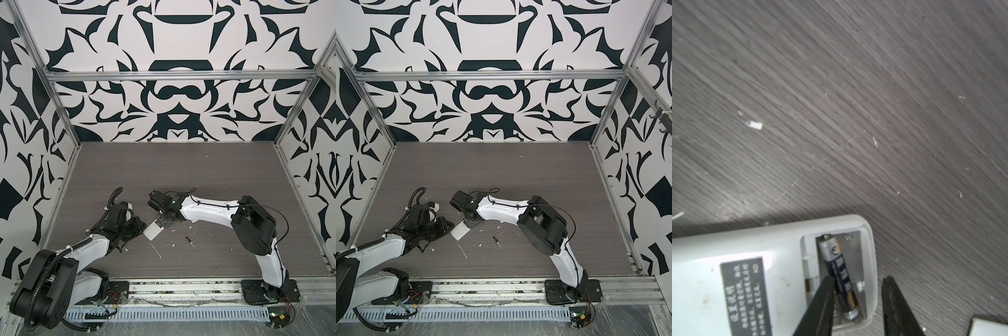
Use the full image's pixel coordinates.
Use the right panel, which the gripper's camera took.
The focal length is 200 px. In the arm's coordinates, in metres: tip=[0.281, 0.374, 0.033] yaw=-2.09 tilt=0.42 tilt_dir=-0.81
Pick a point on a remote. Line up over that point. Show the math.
Remote: at (682, 285)
Spot straight below the gripper: (855, 273)
Gap right in the image ~ -0.076 m
Gap up in the image ~ 0.007 m (measured in the arm's xy plane; from this camera angle, the point appears below the landing spot)
Image right, in the arm's axes = (cos(yaw), sin(yaw)) = (cos(-2.09), sin(-2.09)) = (-0.496, -0.868)
Image up, in the arm's axes = (-sin(yaw), cos(yaw)) = (0.868, -0.496)
Move = gap right * image right + gap up * image up = -0.076 * (-0.496, -0.868) + 0.007 * (0.868, -0.496) = (0.044, 0.062) m
New position = tip + move = (0.281, 0.374) + (0.044, 0.062) = (0.325, 0.436) m
Length of the move = sqrt(0.044**2 + 0.062**2) = 0.076 m
Already lined up (within 0.02 m)? 0.076 >= 0.02, so no
